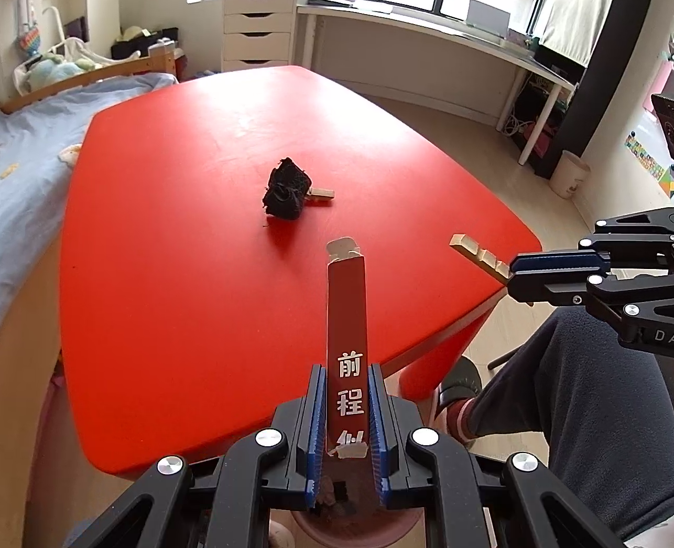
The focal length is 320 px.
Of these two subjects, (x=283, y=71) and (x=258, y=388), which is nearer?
(x=258, y=388)

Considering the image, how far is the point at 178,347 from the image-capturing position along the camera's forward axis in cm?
21.4

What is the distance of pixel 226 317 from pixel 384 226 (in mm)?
178

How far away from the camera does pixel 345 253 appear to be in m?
0.145

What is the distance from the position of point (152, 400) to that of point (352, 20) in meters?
2.071

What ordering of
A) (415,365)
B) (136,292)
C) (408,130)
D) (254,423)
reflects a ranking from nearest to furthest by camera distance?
(254,423) < (136,292) < (408,130) < (415,365)

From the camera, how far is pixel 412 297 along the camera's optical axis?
26.8cm

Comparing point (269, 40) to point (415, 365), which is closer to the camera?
point (415, 365)

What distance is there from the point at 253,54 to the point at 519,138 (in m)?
1.645

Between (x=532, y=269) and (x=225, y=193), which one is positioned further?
(x=225, y=193)

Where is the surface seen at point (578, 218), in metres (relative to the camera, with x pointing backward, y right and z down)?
(-1.356, 1.282, -0.324)

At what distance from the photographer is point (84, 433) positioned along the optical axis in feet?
0.515

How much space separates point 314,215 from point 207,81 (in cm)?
53.9

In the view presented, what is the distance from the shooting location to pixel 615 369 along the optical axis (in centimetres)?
20.6

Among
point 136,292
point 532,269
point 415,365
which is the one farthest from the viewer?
point 415,365

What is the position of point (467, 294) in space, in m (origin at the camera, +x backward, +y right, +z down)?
(-0.277, 0.119, 0.017)

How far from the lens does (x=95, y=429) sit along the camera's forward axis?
162 millimetres

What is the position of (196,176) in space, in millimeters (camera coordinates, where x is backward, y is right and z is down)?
(-349, -168, -119)

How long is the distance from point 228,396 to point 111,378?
0.097m

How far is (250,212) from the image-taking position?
0.316m

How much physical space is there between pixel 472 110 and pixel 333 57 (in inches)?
38.32

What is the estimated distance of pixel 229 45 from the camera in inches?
46.31

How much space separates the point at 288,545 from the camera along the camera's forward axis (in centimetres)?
43.1
